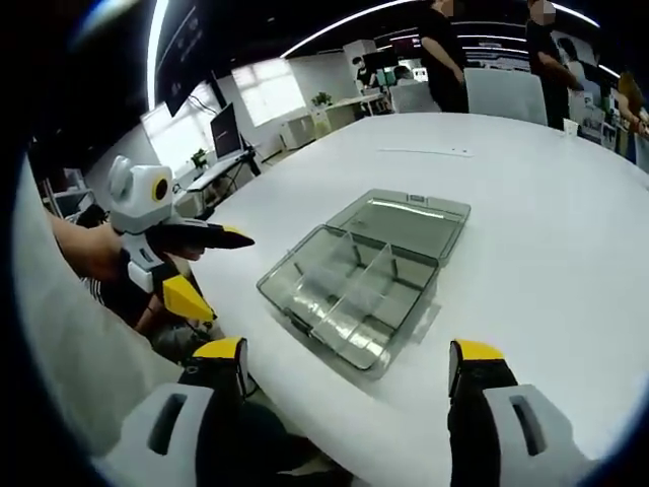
Which lies at a shorter distance from the camera: point (246,191) or point (460,183)?
(A) point (246,191) (B) point (460,183)
-> (B)
Which is farther from the spot the photo was taken from, point (306,96) or point (250,87)?
(A) point (306,96) (B) point (250,87)
-> (A)
What depth does the camera see point (381,258) at?
(A) 37 cm (B) 20 cm
-> (B)
Looking at this photo, what's the depth of point (235,80)?
(A) 74 cm (B) 153 cm (C) 315 cm
-> (C)
